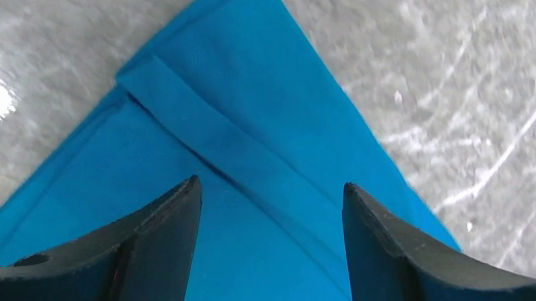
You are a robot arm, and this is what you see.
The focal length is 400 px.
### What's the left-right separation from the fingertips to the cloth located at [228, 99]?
The TCP must translate sideways to align with the cloth located at [228, 99], by 2.8 centimeters left.

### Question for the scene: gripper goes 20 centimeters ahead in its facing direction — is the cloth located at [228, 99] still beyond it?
No.

